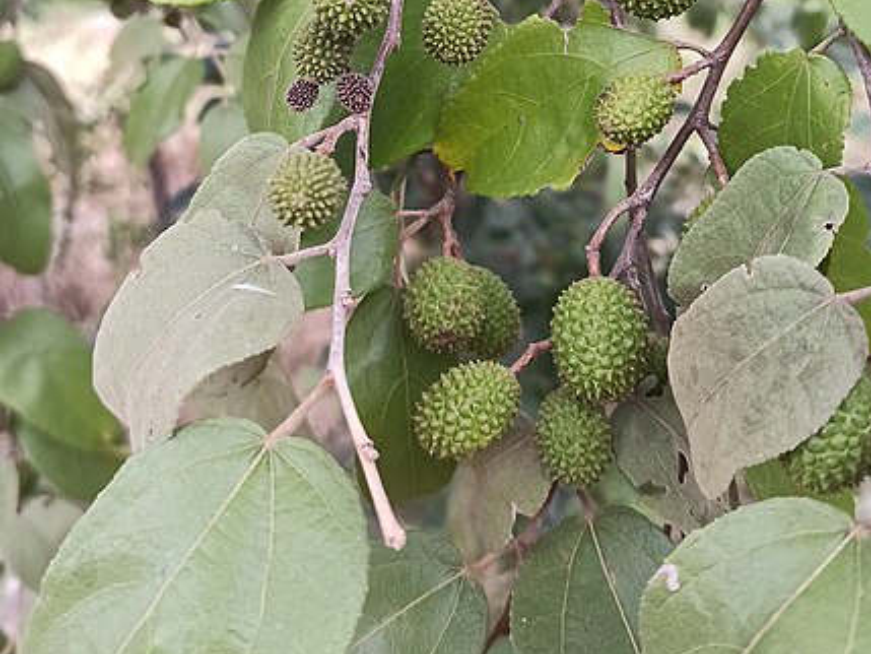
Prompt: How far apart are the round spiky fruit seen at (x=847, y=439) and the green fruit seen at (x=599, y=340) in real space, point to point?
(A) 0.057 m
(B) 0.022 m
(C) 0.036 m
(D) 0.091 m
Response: (A) 0.057 m

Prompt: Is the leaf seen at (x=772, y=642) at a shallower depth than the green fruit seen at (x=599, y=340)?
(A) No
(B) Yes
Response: (B) Yes

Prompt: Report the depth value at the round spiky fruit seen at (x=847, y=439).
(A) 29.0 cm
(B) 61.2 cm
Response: (A) 29.0 cm

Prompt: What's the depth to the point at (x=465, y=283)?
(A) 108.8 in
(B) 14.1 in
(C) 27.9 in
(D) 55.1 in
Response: (B) 14.1 in

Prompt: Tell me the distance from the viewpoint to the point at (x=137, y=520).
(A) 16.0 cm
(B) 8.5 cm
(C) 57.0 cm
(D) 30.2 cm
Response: (D) 30.2 cm

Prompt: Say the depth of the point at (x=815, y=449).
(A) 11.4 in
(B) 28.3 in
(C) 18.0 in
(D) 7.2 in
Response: (A) 11.4 in

